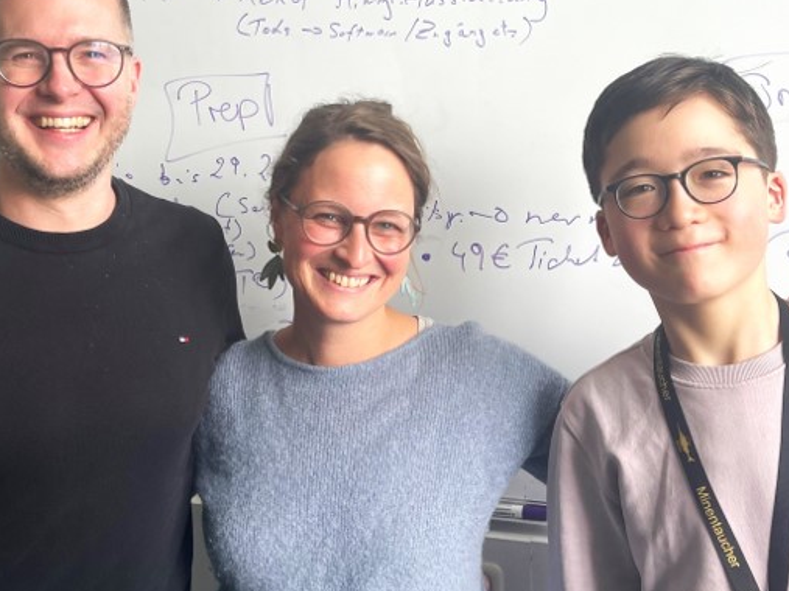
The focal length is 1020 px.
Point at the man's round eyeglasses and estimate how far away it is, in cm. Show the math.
Position in the image: (691, 178)
Endpoints: (599, 204), (767, 165)
Apparent size = sqrt((767 - 599)^2 + (204 - 165)^2) = 172 px
Real size: about 13.2 cm
Distance from the camera = focal length * real size / apparent size = 1020 * 13.2 / 172 = 78.3 cm
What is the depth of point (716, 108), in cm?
79.9
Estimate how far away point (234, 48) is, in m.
1.08
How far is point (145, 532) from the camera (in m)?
0.89
